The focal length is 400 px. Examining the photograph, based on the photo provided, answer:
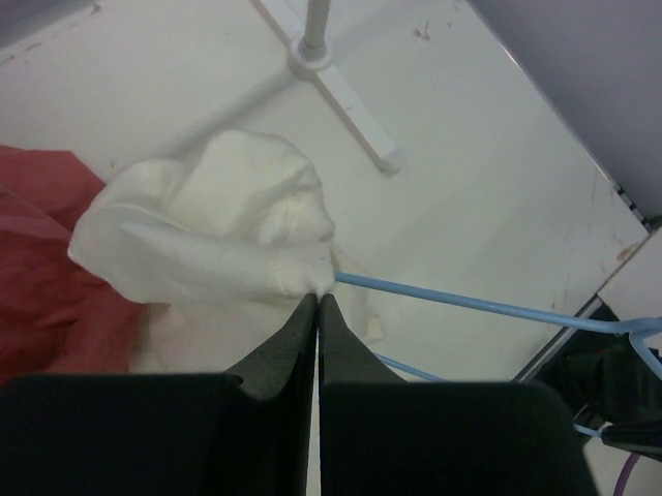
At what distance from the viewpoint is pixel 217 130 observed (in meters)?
0.498

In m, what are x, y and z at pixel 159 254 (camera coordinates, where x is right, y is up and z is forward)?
(-0.070, -0.001, 0.158)

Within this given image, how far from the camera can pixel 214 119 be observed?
0.500 m

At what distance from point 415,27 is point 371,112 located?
15.4 centimetres

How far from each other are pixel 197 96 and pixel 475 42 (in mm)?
407

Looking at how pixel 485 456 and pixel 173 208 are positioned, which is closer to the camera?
pixel 485 456

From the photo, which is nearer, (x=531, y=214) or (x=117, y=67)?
(x=117, y=67)

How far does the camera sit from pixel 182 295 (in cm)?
16.7

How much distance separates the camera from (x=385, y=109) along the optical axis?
547 mm

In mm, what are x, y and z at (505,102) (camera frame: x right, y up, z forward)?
(246, 218, 587)

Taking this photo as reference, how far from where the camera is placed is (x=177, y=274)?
0.161 meters

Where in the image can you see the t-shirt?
(207,238)

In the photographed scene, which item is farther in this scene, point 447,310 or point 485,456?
point 447,310

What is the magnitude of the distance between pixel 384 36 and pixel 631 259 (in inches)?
18.92

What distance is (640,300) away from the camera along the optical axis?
22.57 inches

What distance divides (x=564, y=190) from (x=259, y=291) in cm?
56.8

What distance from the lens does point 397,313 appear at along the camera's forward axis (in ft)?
1.670

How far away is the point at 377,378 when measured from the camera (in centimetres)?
7.5
